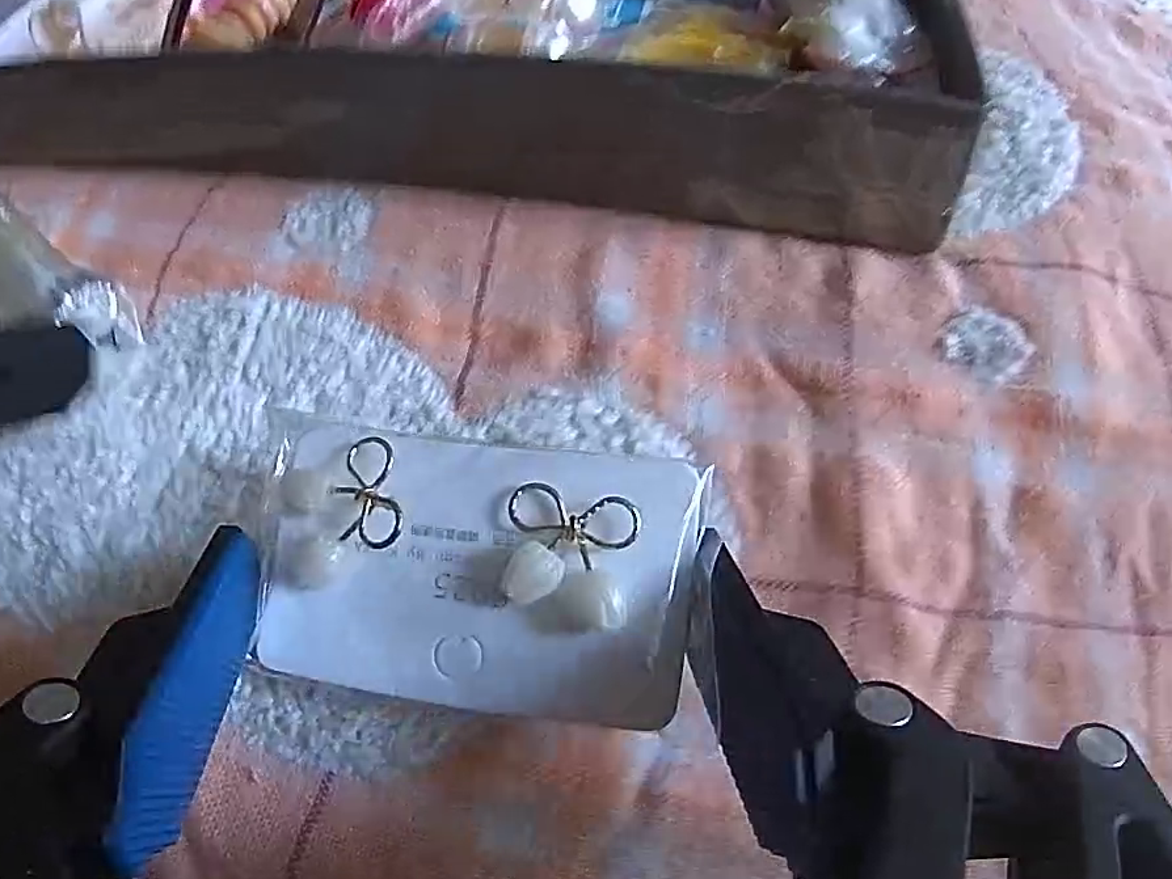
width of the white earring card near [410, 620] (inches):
1.5
